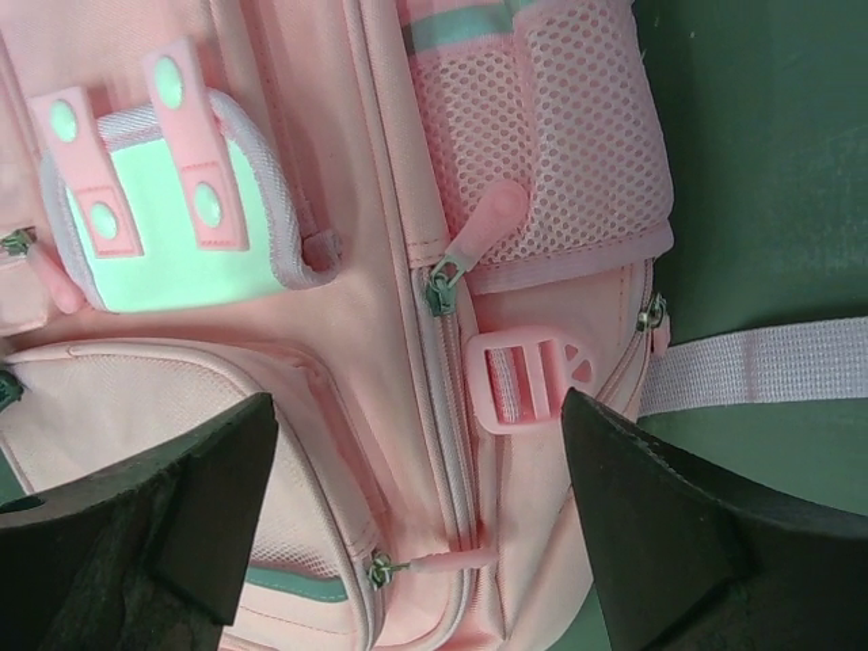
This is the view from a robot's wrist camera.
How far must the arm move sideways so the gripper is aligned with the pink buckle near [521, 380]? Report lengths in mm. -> 31 mm right
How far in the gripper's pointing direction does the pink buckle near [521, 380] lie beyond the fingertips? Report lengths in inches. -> ~0.6 in
